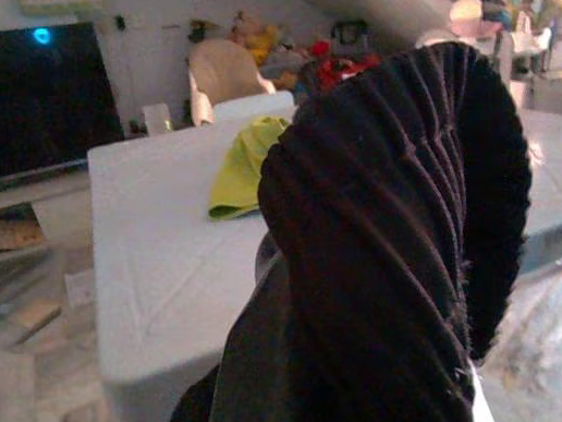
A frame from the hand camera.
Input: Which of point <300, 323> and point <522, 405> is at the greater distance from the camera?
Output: point <522, 405>
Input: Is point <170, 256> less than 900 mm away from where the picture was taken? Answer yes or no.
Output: Yes.
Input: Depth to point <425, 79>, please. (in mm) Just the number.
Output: 71
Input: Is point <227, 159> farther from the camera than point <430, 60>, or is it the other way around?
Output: point <227, 159>
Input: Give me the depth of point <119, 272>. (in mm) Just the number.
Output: 405
